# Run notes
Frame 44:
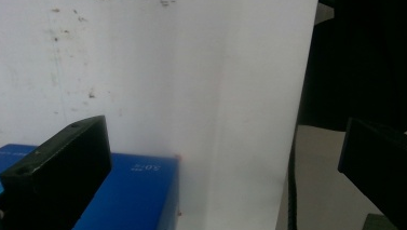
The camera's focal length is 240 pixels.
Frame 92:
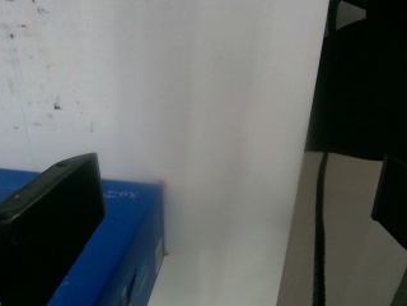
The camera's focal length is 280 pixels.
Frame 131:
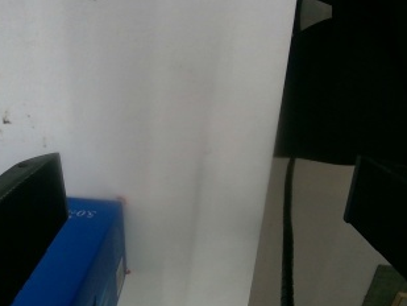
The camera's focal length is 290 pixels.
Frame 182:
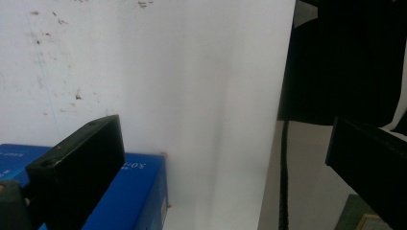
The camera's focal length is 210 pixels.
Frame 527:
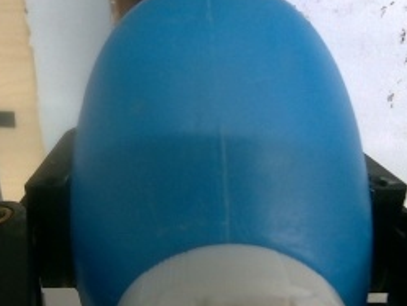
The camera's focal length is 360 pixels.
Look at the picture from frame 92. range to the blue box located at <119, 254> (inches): 8
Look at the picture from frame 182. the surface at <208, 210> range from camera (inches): 13
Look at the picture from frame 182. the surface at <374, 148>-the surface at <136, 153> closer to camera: surface at <374, 148>
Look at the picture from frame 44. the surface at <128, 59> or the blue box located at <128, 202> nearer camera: blue box located at <128, 202>
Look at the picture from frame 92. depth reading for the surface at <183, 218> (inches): 13
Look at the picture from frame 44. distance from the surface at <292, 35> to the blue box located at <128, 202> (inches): 10
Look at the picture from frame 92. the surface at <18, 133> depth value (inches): 12
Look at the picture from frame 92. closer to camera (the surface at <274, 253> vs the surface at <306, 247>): surface at <274, 253>
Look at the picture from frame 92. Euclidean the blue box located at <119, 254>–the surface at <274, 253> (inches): 8
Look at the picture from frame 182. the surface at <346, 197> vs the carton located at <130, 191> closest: carton located at <130, 191>
